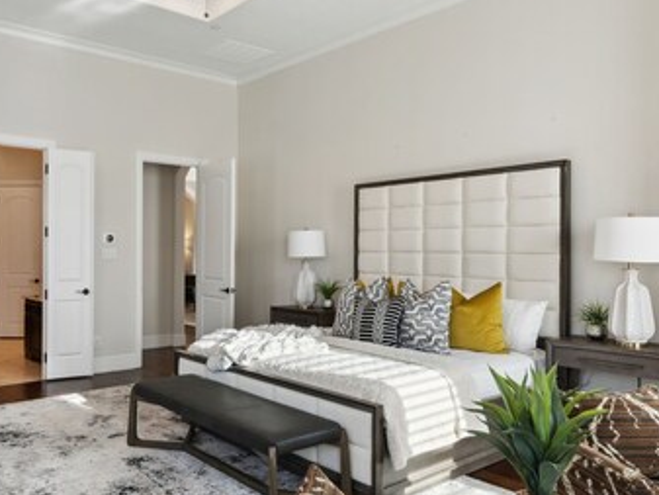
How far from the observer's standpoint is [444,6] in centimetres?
517

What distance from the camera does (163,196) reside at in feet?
26.0

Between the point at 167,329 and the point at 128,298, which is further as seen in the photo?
the point at 167,329

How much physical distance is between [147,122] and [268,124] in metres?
1.39

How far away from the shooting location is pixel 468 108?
5.04m

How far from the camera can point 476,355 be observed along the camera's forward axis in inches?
159

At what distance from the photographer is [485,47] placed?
194 inches

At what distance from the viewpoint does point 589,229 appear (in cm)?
433

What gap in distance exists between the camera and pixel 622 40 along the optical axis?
13.9ft

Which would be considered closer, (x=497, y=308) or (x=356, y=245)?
(x=497, y=308)

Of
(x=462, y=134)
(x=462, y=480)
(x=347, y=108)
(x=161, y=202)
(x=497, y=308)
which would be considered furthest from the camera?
(x=161, y=202)

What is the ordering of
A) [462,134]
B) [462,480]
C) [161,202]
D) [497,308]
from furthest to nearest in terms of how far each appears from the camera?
1. [161,202]
2. [462,134]
3. [497,308]
4. [462,480]

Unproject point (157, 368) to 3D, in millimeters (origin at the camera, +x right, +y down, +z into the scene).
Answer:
(-1888, 1326, 6304)

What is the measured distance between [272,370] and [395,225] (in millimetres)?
2242

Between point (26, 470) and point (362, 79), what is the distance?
4416 millimetres

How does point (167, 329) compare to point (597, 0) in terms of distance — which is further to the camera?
point (167, 329)

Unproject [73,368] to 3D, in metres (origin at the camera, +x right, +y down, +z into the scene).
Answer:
(-2.57, 1.21, 5.67)

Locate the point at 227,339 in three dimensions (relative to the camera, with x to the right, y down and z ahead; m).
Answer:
(-0.73, 0.65, 4.14)

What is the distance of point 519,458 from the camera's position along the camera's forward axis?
1.64 meters

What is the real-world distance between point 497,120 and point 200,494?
138 inches

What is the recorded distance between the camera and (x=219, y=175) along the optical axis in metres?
6.34

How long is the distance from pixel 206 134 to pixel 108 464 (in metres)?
4.53

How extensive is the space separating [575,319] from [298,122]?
3.51 metres
